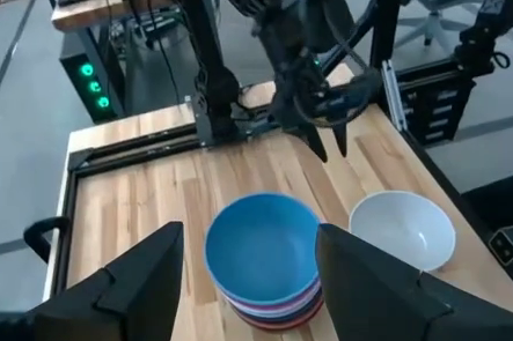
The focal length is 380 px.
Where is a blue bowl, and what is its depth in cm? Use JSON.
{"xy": [259, 244], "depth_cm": 52.4}
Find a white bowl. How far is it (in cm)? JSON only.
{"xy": [398, 221], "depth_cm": 63.5}
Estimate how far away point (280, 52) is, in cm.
50.4
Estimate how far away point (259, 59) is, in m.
2.680
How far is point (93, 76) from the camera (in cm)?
230.1
